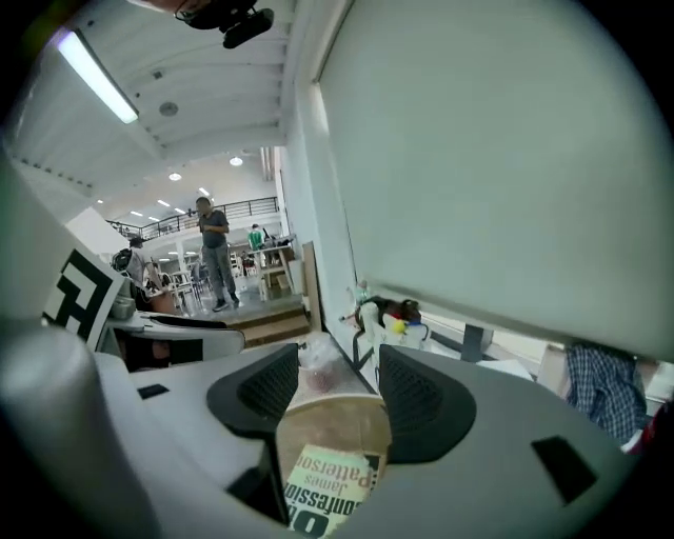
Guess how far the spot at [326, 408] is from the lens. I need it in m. 0.411
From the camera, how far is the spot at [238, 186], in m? 5.717
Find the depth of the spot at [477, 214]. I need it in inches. 13.5
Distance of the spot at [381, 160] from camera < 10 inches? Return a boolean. False
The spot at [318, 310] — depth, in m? 1.627
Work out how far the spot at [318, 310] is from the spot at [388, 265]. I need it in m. 1.038
